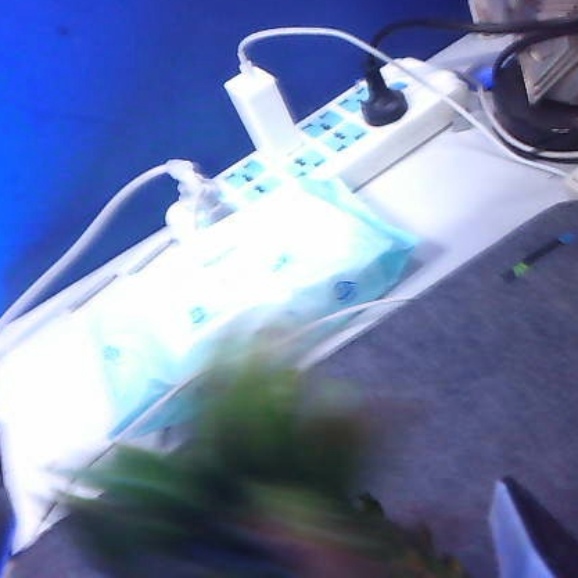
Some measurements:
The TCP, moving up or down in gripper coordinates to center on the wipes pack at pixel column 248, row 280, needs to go 0.158 m down.
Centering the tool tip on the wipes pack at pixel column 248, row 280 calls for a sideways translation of 0.039 m left.
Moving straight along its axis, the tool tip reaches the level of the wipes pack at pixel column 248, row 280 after 0.280 m.
